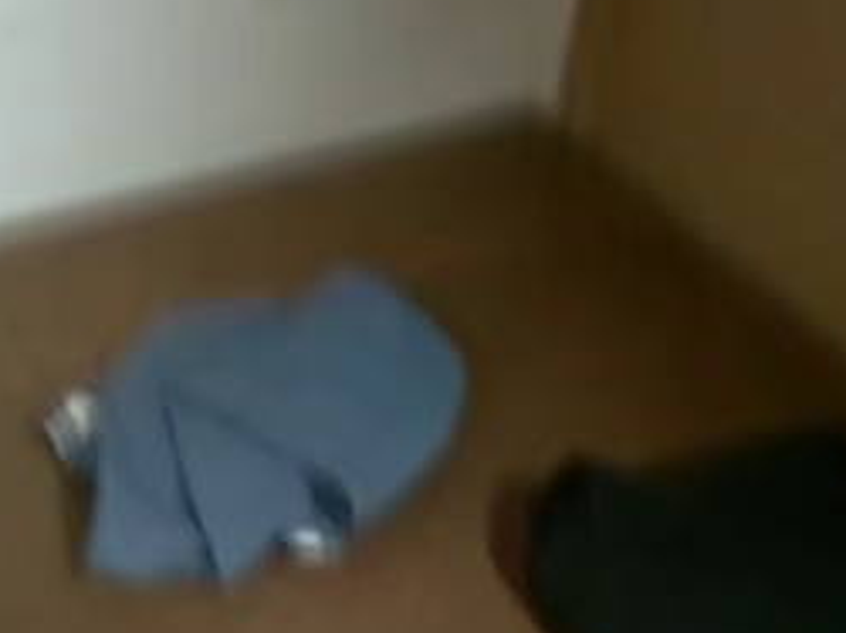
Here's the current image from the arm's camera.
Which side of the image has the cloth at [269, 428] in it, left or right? left
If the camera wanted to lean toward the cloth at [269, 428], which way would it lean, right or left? left
